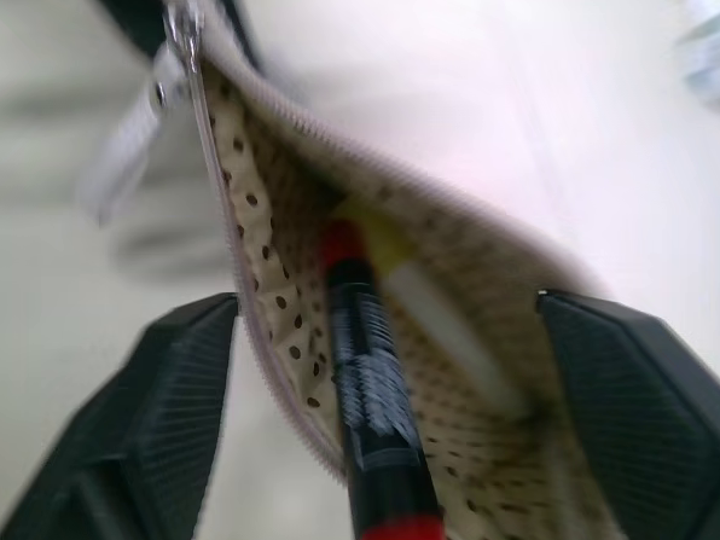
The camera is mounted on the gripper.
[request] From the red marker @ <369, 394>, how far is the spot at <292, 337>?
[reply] 3.2 cm
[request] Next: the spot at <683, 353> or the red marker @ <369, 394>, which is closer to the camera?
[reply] the spot at <683, 353>
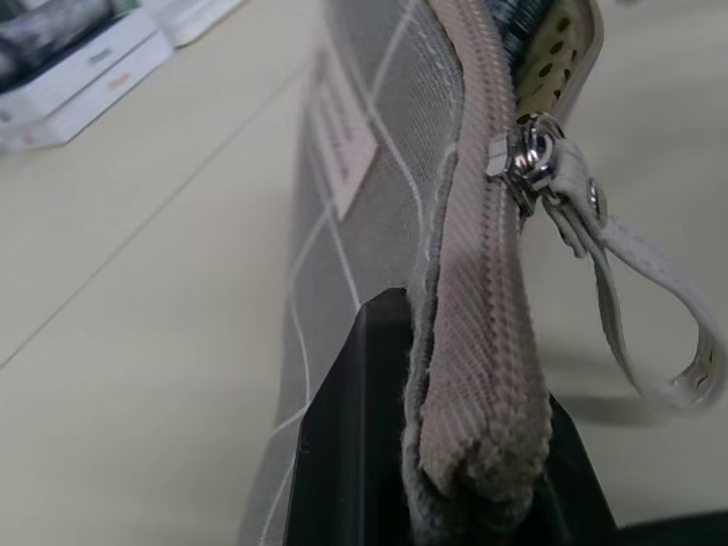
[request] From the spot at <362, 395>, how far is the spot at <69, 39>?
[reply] 56.7 cm
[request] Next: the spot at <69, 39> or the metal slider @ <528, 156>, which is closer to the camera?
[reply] the metal slider @ <528, 156>
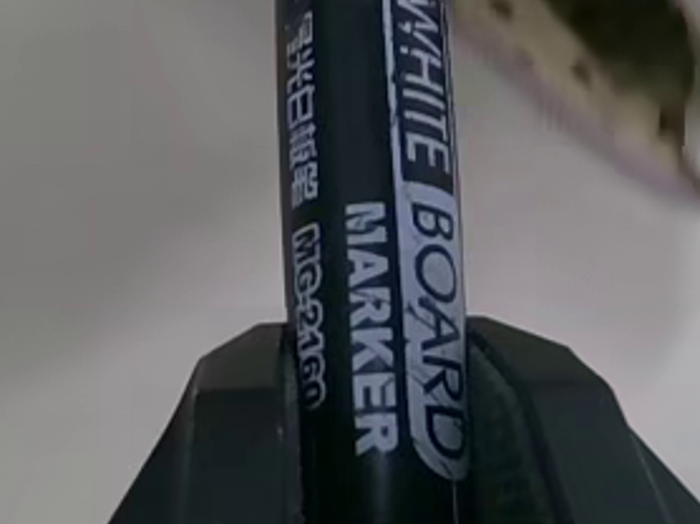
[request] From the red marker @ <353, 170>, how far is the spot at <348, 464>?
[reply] 2.7 cm
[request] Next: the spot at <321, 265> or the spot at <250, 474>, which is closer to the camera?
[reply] the spot at <250, 474>
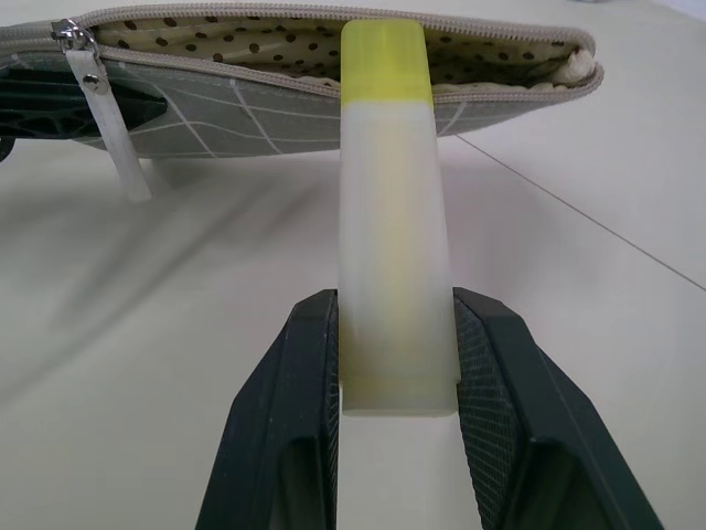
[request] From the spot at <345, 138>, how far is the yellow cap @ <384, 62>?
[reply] 2.4 cm
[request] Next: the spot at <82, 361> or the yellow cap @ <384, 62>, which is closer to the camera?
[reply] the yellow cap @ <384, 62>
